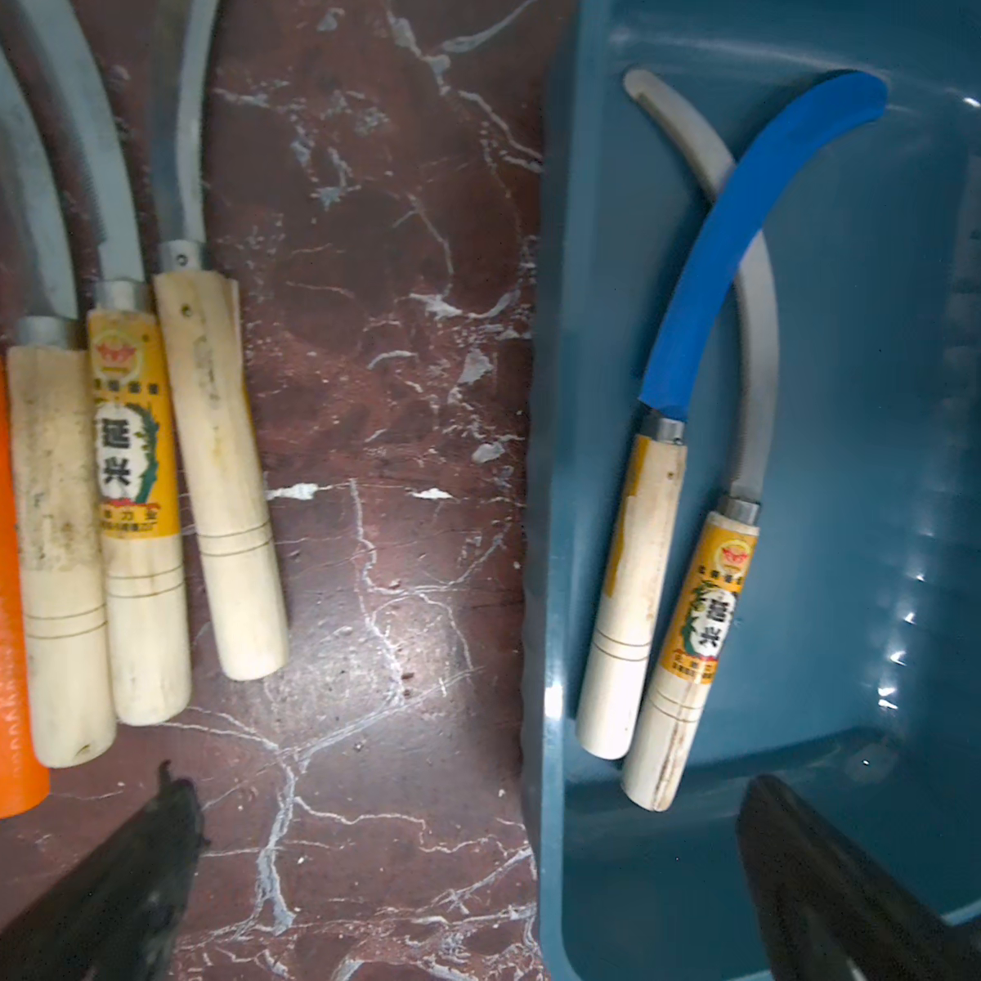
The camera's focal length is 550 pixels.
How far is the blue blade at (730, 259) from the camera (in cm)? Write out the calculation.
Real span ~ 15.0 cm
Edges: (640, 399), (852, 72)
Span in pixels = sqrt((852 - 640)**2 + (399 - 72)**2) = 390 px
Depth = focal length * real span / span in pixels = 550 * 15.0 / 390 = 21.2 cm
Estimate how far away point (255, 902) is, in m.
0.23
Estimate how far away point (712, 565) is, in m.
0.23
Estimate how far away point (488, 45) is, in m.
0.19
